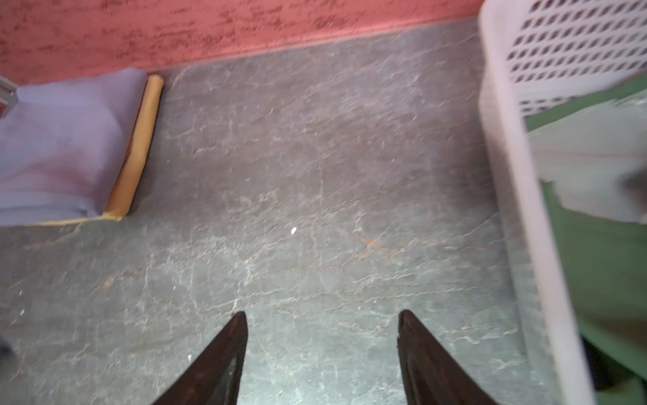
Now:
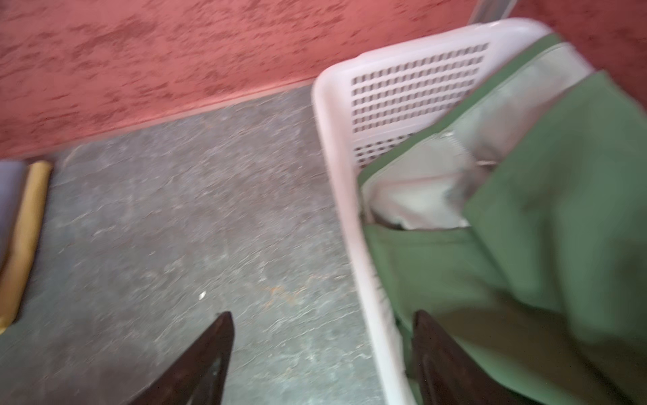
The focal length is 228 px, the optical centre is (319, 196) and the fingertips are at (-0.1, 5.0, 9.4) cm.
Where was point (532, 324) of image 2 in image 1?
out of view
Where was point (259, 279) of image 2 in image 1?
[354, 228]
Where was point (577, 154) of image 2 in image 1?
out of view
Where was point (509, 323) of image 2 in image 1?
out of view
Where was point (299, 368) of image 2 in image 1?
[390, 329]
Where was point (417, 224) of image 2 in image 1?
[576, 206]
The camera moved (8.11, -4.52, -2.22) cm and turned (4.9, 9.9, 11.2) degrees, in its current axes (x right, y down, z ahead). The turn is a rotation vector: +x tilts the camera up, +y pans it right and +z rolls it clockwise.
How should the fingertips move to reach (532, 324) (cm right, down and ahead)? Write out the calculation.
In image 1: out of view, so can't triangulate
Depth ≈ 19.6 cm
Right of the camera ≈ 18.3 cm
Down from the camera ≈ 10.3 cm
Offset = (right, down, depth) - fingertips = (18.3, 10.3, 19.6) - (-0.1, 5.0, 9.4) = (18.4, 5.3, 10.2) cm
Would the fingertips close on that exact spot? no
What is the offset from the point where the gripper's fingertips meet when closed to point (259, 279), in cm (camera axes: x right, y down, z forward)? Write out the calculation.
In image 1: (354, 228)
Lens distortion: small
Corrected for the turn = (354, 228) rotated by (-4.9, -9.9, -11.2) degrees = (322, 244)
Parallax in x = 322 - 259 = 63 px
Pixels from centre = 322 - 319 = 3 px
Depth = (focal length × move right - pixels from centre × move ahead) / parallax = (228 × 8.11 - 3 × (-2.22)) / 63 = (1849.08 - (-6.66)) / 63 = 1855.74 / 63 = 29.5 cm
Right of the camera ≈ -7.8 cm
Down from the camera ≈ 10.1 cm
Offset = (right, down, depth) - fingertips = (-7.8, 10.1, 29.5) - (-0.1, 5.0, 9.4) = (-7.7, 5.1, 20.1) cm
Would the fingertips close on that exact spot? no
